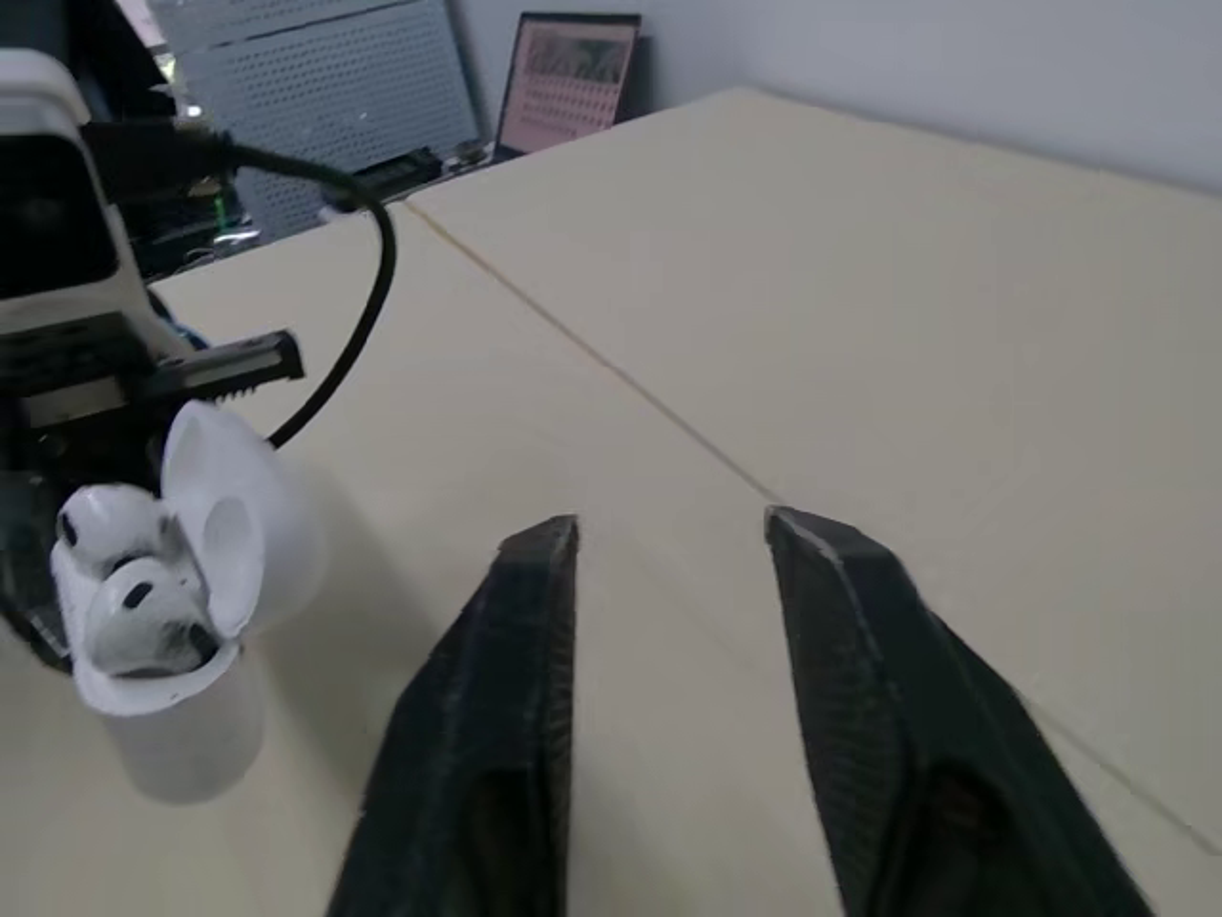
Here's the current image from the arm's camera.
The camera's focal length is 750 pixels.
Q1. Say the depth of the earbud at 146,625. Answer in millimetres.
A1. 112 mm

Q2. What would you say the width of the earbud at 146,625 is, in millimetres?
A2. 18 mm

